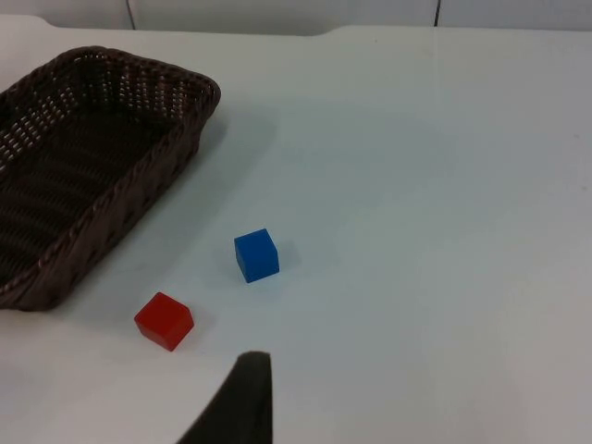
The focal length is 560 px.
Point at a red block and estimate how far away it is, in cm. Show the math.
Position in the image: (165, 321)
Opposite edges: (146, 305), (183, 336)
Apparent size = √((183 - 146)² + (336 - 305)²) = 48 px
Actual size ≈ 3.7 cm
Depth = focal length · actual size / apparent size = 560 · 3.7 / 48 = 43.2 cm
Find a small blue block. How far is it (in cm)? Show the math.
Position in the image: (257, 259)
Opposite edges: (249, 234), (264, 277)
Apparent size = √((264 - 249)² + (277 - 234)²) = 46 px
Actual size ≈ 3.9 cm
Depth = focal length · actual size / apparent size = 560 · 3.9 / 46 = 47.5 cm
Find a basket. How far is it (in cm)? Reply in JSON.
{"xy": [102, 125], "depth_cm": 58.9}
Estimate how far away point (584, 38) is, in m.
0.693
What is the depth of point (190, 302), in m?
0.463
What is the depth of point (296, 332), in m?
0.442
